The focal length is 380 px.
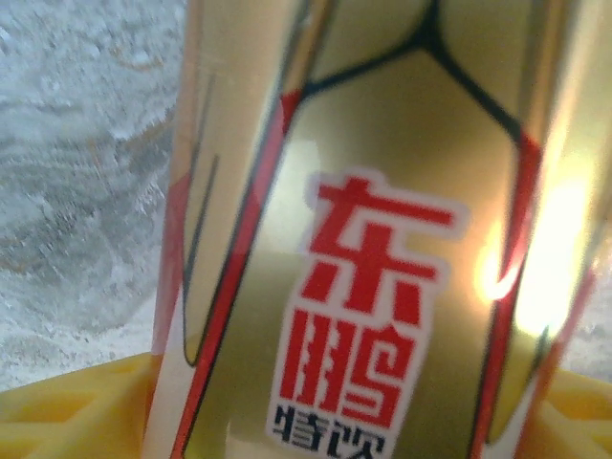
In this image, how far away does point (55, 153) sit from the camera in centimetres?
11.9

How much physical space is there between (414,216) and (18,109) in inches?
5.08

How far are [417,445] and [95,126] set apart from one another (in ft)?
0.387

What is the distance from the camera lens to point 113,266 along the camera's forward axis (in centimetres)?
12.8

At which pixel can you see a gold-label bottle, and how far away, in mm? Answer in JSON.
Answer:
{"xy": [382, 239], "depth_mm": 54}

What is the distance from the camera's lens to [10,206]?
0.129m

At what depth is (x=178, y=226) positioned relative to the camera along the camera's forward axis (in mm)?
118

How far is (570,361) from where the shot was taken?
0.105 m

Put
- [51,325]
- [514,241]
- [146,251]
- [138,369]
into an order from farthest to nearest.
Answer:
[51,325] → [146,251] → [138,369] → [514,241]

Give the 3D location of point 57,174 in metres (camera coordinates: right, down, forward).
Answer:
(-0.082, -0.018, 0.121)

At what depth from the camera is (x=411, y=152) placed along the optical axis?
0.053 metres

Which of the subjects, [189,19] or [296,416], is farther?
[189,19]

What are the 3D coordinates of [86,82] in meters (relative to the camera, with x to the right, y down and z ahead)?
(-0.066, -0.043, 0.109)

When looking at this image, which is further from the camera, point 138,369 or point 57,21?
point 57,21

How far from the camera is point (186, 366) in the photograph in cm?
6.1

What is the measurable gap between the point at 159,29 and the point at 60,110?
42mm

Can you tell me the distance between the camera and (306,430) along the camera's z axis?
57mm

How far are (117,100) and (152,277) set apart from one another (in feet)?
0.186
